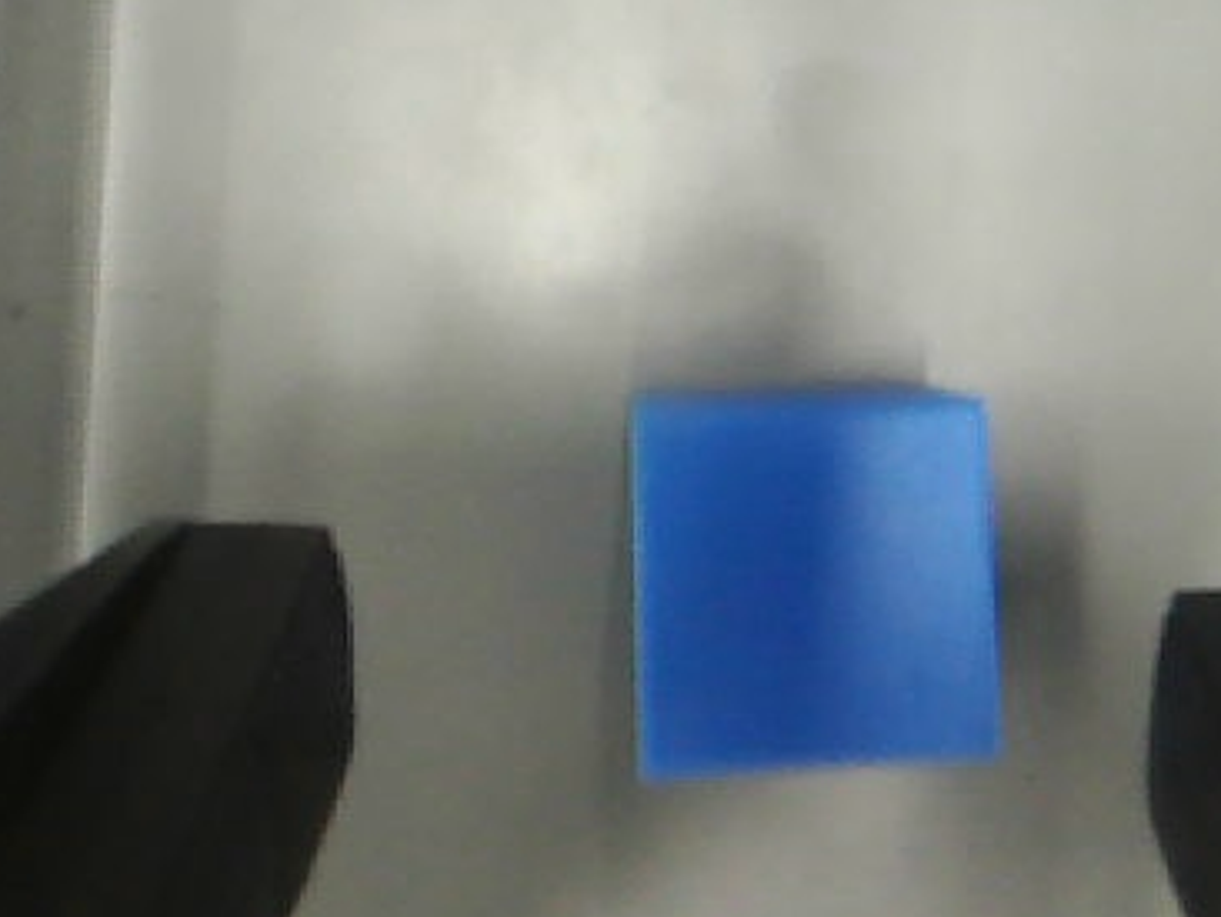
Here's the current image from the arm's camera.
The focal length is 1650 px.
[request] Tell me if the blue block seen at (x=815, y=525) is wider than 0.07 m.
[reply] Nope.
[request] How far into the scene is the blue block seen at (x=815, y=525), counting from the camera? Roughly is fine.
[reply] 0.16 m.
